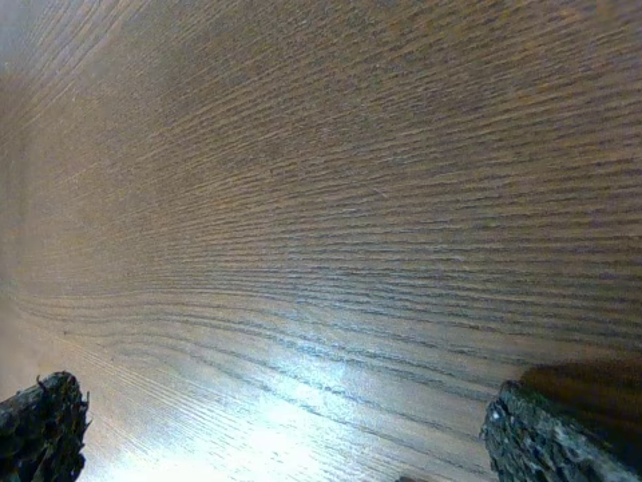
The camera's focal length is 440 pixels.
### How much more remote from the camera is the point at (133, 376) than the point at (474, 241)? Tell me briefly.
My estimate is 14.5cm.

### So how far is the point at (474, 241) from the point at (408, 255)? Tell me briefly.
I'd say 1.7cm.

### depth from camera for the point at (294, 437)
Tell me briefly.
15.6cm from the camera.

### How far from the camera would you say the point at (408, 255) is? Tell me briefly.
Roughly 11.4cm.

